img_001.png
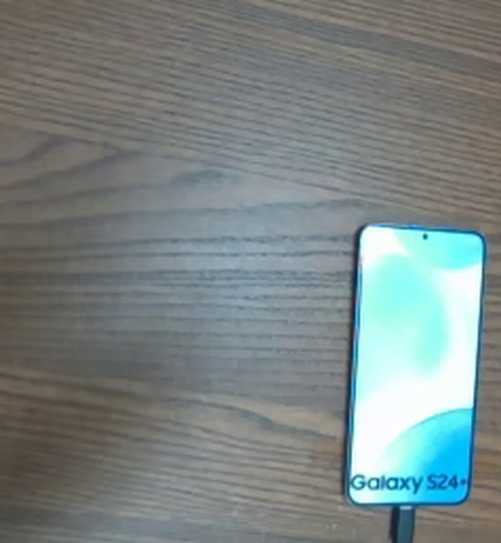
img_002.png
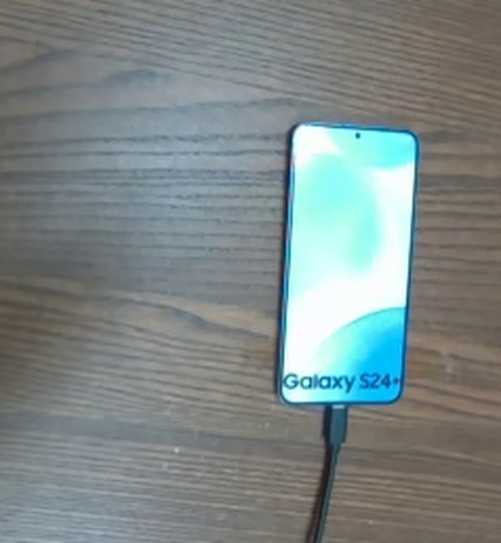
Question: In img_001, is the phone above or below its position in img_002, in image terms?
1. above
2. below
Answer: 2

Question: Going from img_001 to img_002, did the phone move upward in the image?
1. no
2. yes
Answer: 2

